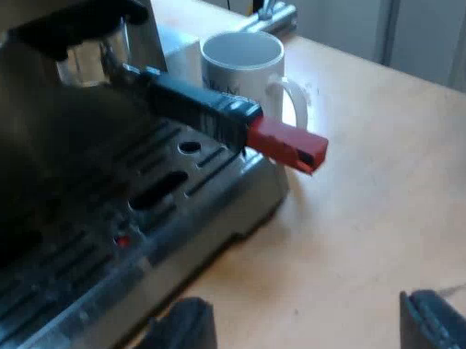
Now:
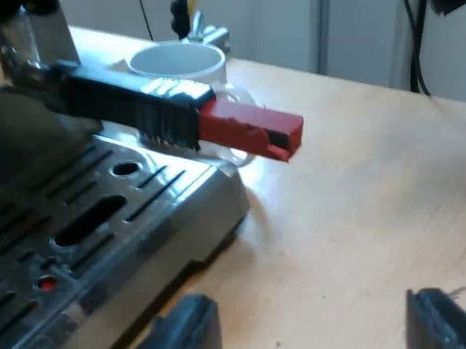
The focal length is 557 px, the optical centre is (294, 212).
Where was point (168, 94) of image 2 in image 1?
[226, 109]
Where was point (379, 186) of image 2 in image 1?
[407, 182]
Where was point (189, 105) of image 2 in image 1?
[241, 121]
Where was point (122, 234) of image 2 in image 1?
[182, 206]
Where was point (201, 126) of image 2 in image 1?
[248, 139]
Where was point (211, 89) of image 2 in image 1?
[260, 106]
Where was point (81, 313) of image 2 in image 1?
[148, 266]
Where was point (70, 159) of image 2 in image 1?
[146, 133]
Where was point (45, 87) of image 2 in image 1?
[134, 88]
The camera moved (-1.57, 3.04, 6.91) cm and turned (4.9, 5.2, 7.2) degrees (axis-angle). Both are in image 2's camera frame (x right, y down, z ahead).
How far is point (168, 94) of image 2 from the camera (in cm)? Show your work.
Match in image 1: (226, 109)
Lens distortion: small
Corrected for the turn = (226, 109) rotated by (-4.9, -5.2, -7.2) degrees = (166, 169)
Disparity in y = 169 - 94 = 75 px
Pixels from centre = 169 - 212 = -43 px
Depth = (focal length * move down - pixels from centre * move ahead) / disparity = (557 * 3.04 - (-43) * 6.91) / 75 = (1693.28 - (-297.13)) / 75 = 1990.41 / 75 = 26.5 cm
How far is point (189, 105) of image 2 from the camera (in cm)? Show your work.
Match in image 1: (241, 121)
Lens distortion: small
Corrected for the turn = (241, 121) rotated by (-4.9, -5.2, -7.2) degrees = (182, 179)
Disparity in y = 179 - 105 = 74 px
Pixels from centre = 179 - 212 = -33 px
Depth = (focal length * move down - pixels from centre * move ahead) / disparity = (557 * 3.04 - (-33) * 6.91) / 74 = (1693.28 - (-228.03)) / 74 = 1921.31 / 74 = 26.0 cm
